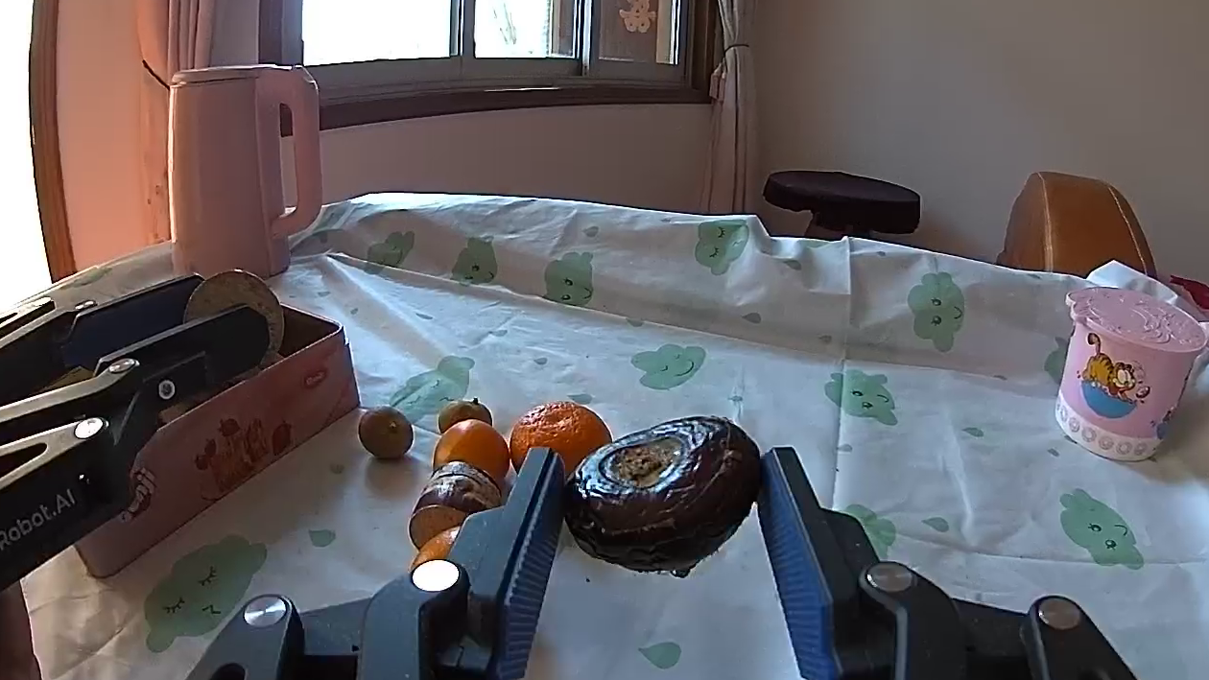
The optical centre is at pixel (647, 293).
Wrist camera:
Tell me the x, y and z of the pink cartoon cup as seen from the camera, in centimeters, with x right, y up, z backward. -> (27.0, -4.2, -25.4)
